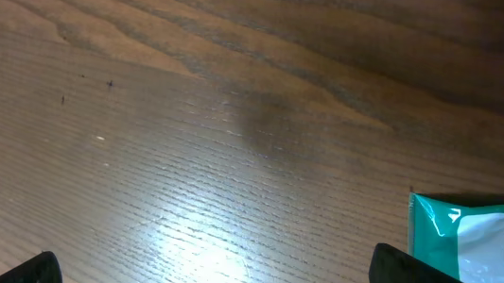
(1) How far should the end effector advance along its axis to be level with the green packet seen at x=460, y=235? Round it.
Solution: Approximately 4 cm.
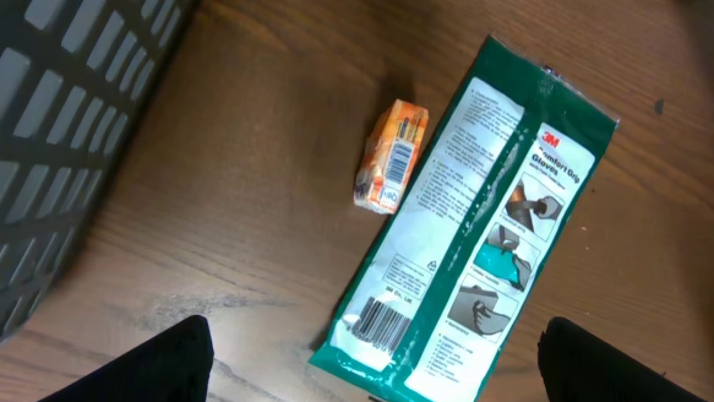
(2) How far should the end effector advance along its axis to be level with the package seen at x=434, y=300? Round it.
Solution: Approximately 17 cm.
